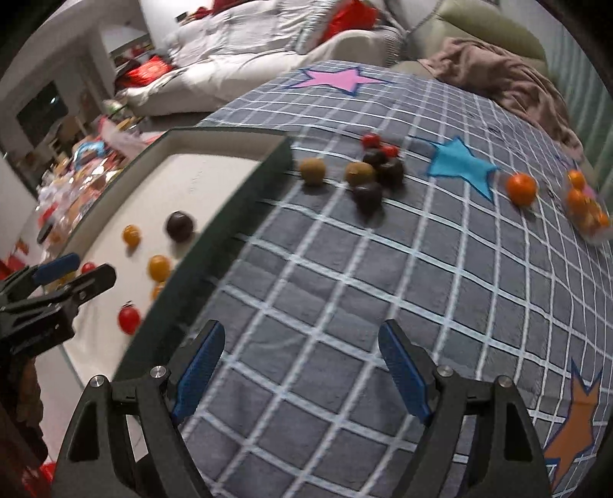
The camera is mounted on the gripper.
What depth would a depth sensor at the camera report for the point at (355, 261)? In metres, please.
0.17
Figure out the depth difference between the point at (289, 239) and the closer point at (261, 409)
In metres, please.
0.06
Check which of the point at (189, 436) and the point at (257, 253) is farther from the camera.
point at (257, 253)
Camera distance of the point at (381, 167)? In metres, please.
0.19
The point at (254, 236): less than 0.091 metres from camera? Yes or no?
no
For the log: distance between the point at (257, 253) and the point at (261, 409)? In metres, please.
0.11
